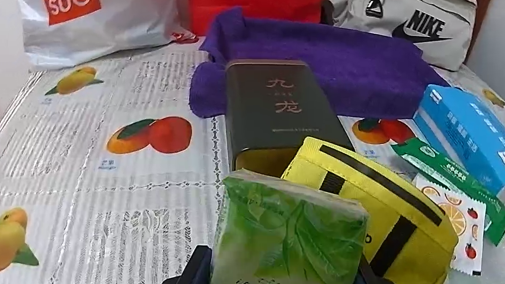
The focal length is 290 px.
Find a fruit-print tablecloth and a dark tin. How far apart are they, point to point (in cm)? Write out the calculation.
Fruit-print tablecloth: at (58, 181), depth ~ 20.2 cm
Dark tin: at (277, 110), depth ~ 19.6 cm
Offset across the image ~ 19.7 cm
Depth offset = 20.2 - 19.6 = 0.6 cm
Straight-line distance = sqrt(offset across the image**2 + depth offset**2) = sqrt(19.7**2 + 0.6**2) = 19.7 cm
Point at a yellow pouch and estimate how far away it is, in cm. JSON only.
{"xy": [395, 218], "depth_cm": 14.1}
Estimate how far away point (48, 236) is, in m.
0.168
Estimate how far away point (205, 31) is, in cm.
43.2
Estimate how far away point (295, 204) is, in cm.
9.4
